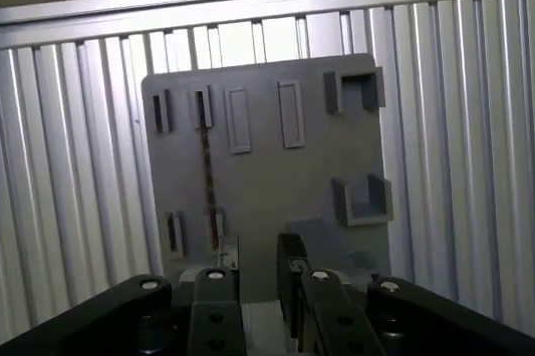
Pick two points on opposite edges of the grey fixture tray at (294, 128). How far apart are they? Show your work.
Actual size: about 20.4 cm
Opposite edges: (155, 193), (381, 169)
Size in pixels = sqrt((381 - 155)^2 + (193 - 169)^2) = 227 px
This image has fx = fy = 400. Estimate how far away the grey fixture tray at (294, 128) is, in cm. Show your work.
Depth = focal length * actual size / size in pixels = 400 * 20.4 / 227 = 35.9 cm
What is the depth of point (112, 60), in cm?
35.4
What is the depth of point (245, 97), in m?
0.35
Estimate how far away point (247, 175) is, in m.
0.35
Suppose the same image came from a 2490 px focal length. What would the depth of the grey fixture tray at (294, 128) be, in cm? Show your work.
Depth = focal length * actual size / size in pixels = 2490 * 20.4 / 227 = 223.8 cm
